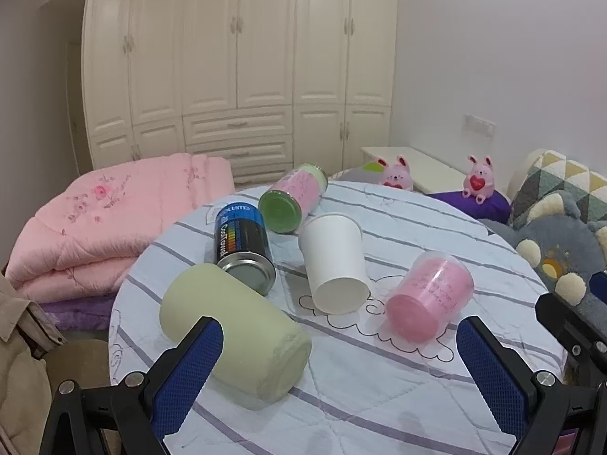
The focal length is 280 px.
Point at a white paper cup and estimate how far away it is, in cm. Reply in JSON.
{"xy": [330, 243], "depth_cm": 27.0}
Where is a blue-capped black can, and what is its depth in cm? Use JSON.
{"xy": [241, 236], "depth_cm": 26.8}
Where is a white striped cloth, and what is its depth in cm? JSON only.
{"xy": [385, 437], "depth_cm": 15.9}
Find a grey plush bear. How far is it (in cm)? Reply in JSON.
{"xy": [566, 249], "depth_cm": 59.0}
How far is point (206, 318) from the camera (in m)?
0.101
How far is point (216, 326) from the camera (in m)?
0.104
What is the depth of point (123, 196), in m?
0.845
